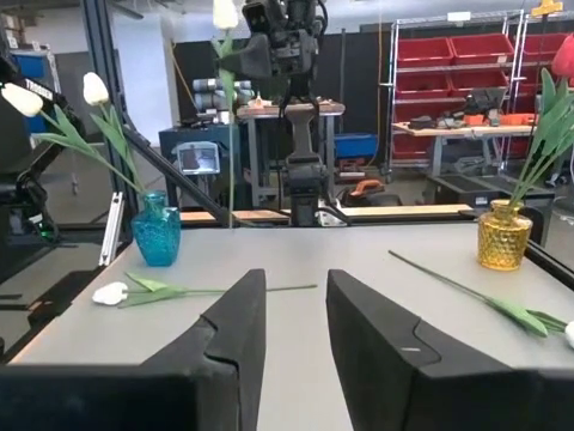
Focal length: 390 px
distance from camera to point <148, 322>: 49.8 centimeters
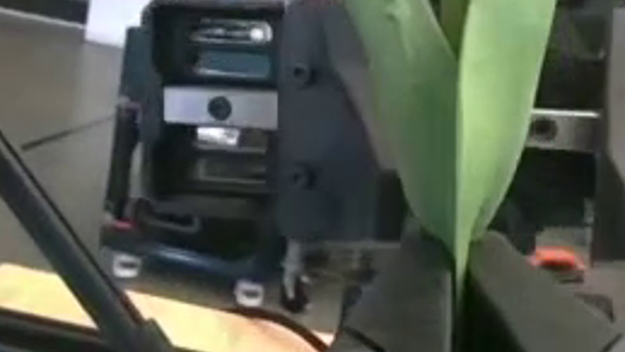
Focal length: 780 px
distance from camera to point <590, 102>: 18.3 centimeters
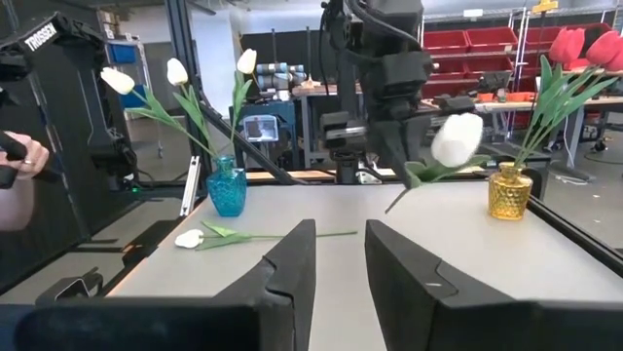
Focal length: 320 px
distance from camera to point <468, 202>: 67.4 centimeters
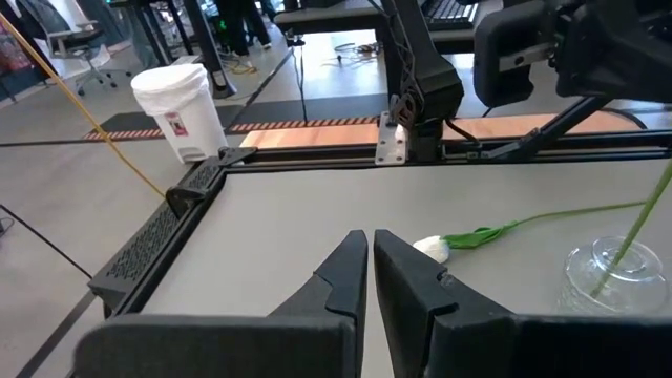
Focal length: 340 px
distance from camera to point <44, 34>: 367.9 centimeters
